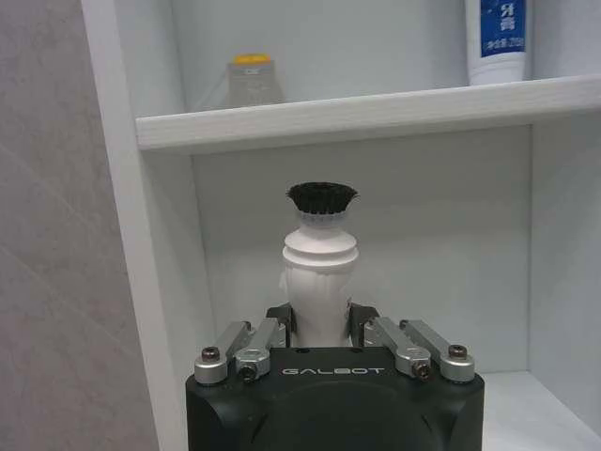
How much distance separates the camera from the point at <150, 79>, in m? 0.226 metres
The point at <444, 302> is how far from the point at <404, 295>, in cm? 3.4 centimetres
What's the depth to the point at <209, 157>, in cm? 29.4 centimetres
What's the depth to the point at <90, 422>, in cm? 34.7 centimetres
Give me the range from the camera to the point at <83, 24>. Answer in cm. 28.6 centimetres
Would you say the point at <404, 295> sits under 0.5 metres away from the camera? Yep
